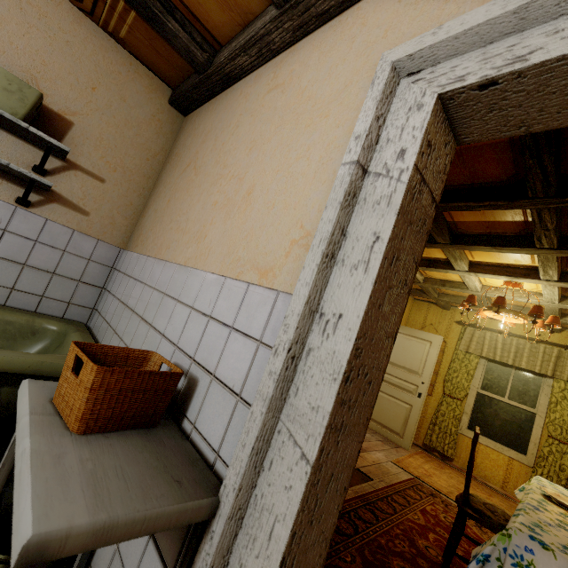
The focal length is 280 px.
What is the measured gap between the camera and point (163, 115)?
250 centimetres

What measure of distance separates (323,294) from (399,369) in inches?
211

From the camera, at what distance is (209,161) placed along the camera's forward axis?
181 cm

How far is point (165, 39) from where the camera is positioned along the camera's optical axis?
1855 millimetres

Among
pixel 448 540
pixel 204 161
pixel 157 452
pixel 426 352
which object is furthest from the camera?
pixel 426 352

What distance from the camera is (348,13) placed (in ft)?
4.21

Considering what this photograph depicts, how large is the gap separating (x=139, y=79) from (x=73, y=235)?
1390mm

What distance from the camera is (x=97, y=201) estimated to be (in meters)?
2.28

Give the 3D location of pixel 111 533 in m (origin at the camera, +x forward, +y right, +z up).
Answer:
(0.57, -0.35, -0.50)

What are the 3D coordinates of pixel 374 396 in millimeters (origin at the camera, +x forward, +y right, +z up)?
(833, 267, -329)

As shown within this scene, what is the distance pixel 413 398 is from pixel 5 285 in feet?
18.8

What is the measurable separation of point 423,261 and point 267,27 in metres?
3.51

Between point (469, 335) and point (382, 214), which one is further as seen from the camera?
point (469, 335)

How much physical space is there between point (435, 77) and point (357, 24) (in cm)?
65

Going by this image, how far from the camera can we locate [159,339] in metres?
1.44

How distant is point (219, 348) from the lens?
42.4 inches

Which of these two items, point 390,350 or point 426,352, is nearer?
point 390,350

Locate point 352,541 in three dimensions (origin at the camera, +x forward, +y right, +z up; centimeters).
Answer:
(214, 52, -194)

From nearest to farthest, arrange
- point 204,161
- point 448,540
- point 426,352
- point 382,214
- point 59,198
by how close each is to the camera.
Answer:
point 382,214, point 204,161, point 59,198, point 448,540, point 426,352

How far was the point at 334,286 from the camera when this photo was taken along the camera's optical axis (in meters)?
0.81

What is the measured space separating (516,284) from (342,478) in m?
4.22

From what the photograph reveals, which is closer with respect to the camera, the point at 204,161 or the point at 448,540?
the point at 204,161

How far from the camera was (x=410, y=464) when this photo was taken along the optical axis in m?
4.33
